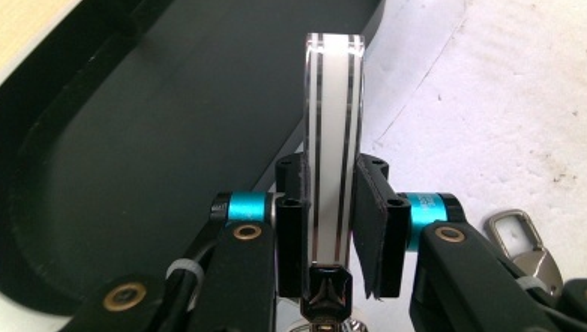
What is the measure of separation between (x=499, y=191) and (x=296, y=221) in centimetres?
14.1

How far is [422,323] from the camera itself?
0.239 feet

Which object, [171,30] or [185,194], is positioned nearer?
[185,194]

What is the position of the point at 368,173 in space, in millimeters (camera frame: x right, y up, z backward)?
(22, -2, -94)

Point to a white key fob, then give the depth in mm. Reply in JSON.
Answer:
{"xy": [334, 135], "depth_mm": 95}

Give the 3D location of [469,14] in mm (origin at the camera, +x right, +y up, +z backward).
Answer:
(111, 95, -202)

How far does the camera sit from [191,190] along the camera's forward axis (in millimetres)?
186

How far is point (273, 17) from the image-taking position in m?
0.21

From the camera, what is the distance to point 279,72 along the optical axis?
20.1cm

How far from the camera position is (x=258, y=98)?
7.79 inches

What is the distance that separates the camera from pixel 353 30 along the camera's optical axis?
0.20 meters

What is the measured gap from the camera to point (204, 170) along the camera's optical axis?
0.620 ft

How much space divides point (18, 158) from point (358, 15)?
228 millimetres

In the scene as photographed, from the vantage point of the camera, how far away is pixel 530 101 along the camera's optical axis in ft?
0.60

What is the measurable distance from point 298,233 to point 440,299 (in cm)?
3.5

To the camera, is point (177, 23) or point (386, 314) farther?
point (177, 23)

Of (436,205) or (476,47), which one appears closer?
(436,205)

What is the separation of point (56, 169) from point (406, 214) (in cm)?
21.0
